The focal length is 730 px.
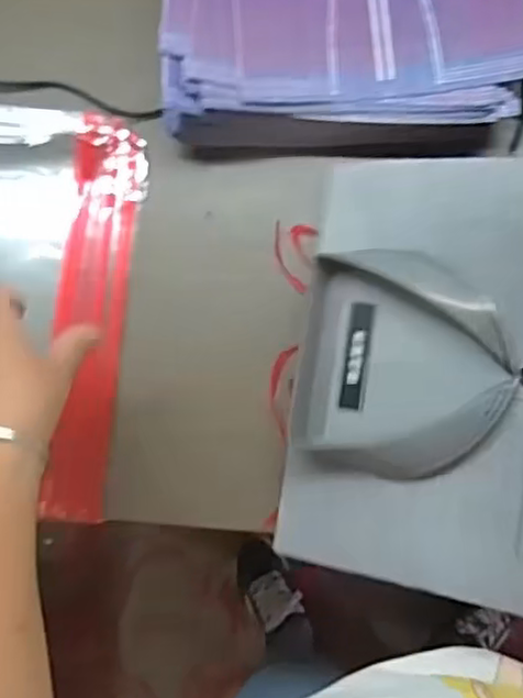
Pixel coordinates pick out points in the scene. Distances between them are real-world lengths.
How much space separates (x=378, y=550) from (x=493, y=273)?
0.643 feet

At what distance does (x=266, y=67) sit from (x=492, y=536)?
352 millimetres

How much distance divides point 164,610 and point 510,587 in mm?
927

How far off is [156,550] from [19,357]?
0.891m

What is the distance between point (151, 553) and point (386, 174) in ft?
2.983

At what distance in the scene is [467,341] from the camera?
47.0 cm

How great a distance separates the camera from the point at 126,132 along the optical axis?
564 millimetres

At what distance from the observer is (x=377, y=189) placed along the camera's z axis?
52.3cm

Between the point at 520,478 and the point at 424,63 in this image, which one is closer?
the point at 520,478

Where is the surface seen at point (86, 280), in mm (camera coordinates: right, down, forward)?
(-131, -52, 557)

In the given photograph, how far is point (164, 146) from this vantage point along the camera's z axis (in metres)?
0.565

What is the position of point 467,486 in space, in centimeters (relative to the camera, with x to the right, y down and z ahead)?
(13.2, 8.7, 46.1)

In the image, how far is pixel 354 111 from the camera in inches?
20.50

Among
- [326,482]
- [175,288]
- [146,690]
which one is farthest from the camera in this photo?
[146,690]

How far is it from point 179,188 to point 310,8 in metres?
0.163

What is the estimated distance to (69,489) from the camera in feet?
1.742

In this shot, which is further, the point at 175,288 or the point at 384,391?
the point at 175,288

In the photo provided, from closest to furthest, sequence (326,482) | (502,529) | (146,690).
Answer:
(502,529) < (326,482) < (146,690)

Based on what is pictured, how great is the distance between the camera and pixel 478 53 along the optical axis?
0.503 metres

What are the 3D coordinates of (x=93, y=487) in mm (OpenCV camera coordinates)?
(-119, 98, 534)

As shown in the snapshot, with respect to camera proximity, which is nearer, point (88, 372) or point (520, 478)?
point (520, 478)

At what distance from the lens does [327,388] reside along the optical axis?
20.15 inches

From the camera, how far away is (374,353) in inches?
19.85
